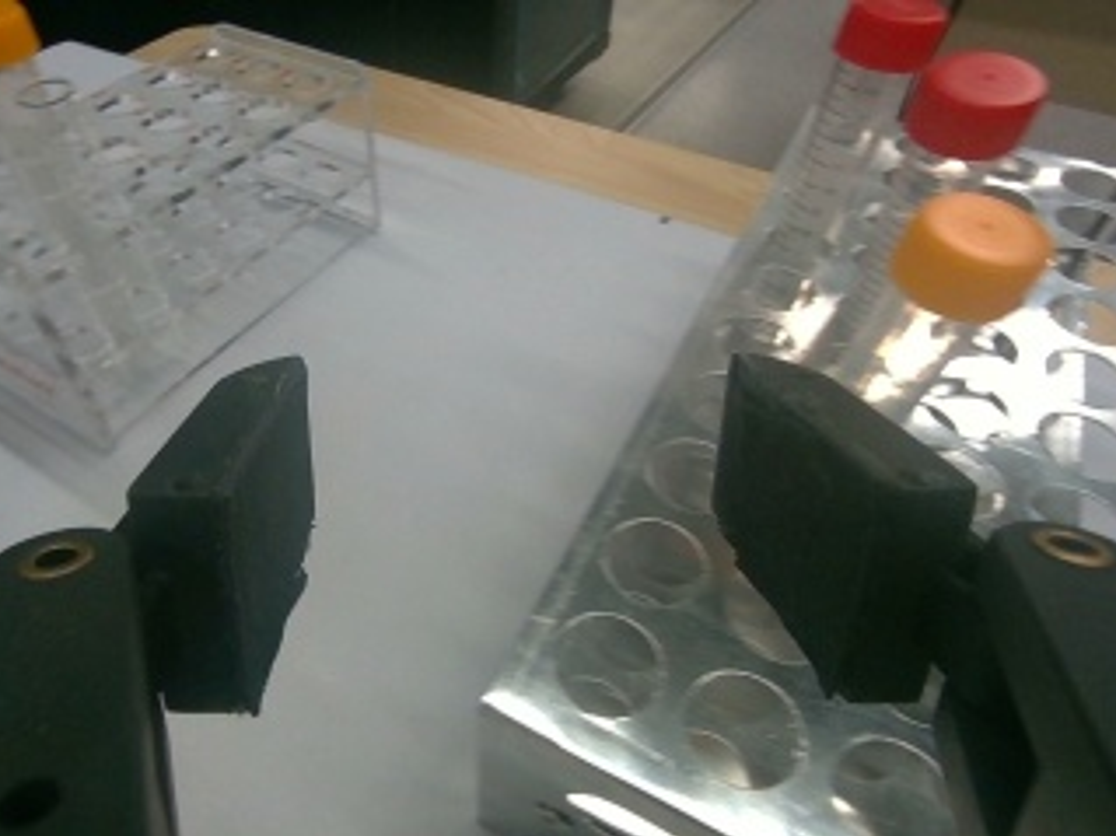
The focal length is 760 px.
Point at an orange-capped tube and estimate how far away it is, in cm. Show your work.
Position in the image: (970, 257)
Edge pixels: (941, 317), (999, 201)
Apparent size = √((999 − 941)² + (317 − 201)²) = 130 px
Real size ≈ 2.1 cm
Distance = focal length × real size / apparent size = 760 × 2.1 / 130 = 12.3 cm
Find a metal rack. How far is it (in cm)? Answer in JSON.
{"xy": [631, 697], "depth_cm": 12.6}
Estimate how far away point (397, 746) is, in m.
0.193
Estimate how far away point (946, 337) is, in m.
0.127
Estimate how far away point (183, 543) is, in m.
0.070
